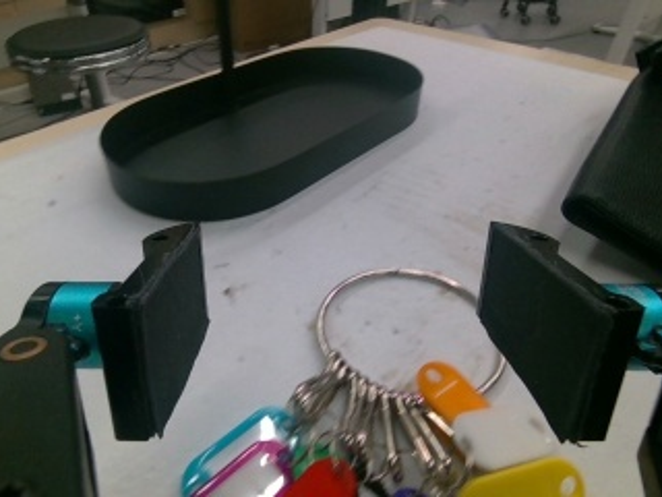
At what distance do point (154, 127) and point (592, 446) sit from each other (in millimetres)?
355

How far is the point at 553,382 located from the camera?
86mm

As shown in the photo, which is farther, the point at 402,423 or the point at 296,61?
the point at 296,61

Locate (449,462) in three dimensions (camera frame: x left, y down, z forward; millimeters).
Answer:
(-43, 77, 164)

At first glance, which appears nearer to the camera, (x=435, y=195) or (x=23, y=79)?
(x=435, y=195)

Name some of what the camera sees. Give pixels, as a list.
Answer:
- key ring (404, 311)

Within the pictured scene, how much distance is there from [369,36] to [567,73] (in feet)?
0.817

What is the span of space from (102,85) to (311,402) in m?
1.193

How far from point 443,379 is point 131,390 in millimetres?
145

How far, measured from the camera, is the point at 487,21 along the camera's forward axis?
3090 mm

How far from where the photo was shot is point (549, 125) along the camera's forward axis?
0.403m

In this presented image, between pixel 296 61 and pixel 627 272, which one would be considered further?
pixel 296 61

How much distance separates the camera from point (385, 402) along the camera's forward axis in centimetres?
18.3

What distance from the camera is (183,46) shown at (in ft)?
8.503

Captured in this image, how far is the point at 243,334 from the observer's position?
8.50 inches

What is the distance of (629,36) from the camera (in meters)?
2.348

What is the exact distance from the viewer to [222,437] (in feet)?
0.549

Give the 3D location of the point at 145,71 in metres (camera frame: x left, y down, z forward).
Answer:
(0.963, -0.919, 2.269)
